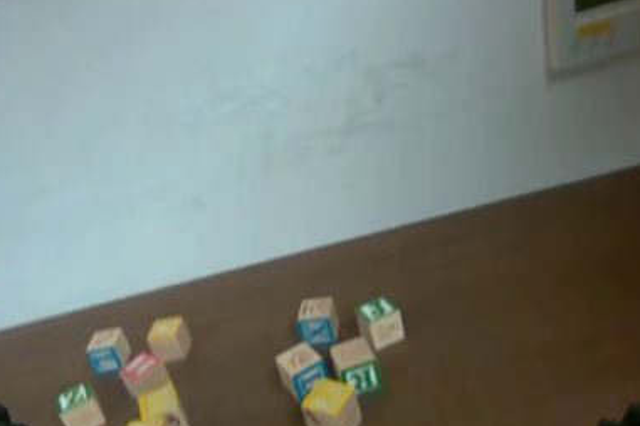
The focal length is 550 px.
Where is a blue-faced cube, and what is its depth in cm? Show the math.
Pixel: (299, 364)
Opposite edges: (284, 382), (317, 354)
Size in the image = √((317 − 284)² + (382 − 354)²) = 43 px
Actual size ≈ 3.6 cm
Distance from the camera = focal length × actual size / size in the image = 550 × 3.6 / 43 = 46.0 cm
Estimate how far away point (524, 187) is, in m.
0.672
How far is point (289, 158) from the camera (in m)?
0.644
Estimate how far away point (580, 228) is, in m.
0.573
